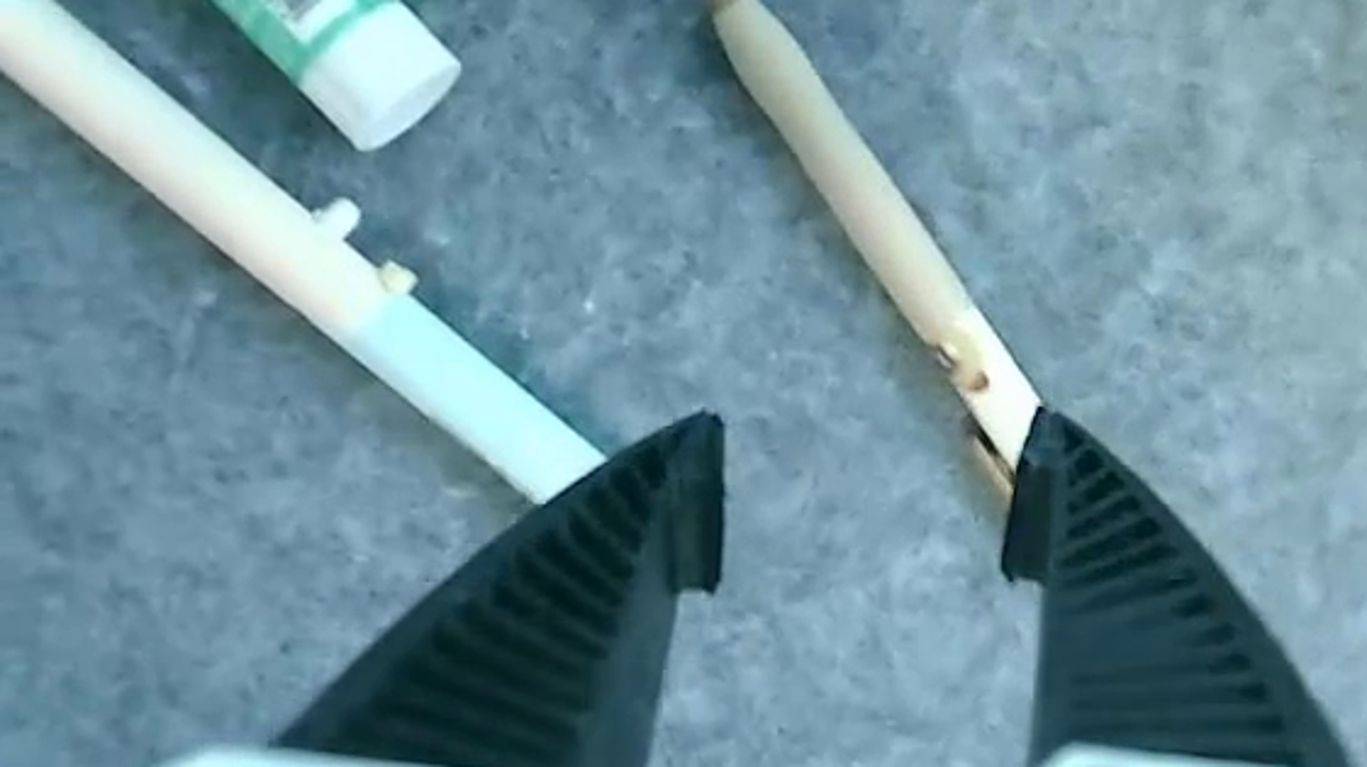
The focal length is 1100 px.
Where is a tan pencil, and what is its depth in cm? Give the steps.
Location: (854, 196)
Edge pixels: (849, 235), (905, 200)
Apparent size = sqrt((905 - 849)**2 + (235 - 200)**2) = 66 px
True size ~ 1.1 cm
Distance = focal length * true size / apparent size = 1100 * 1.1 / 66 = 18.3 cm
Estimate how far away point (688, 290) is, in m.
0.178
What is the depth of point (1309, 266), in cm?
20.0
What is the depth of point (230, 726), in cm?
16.6
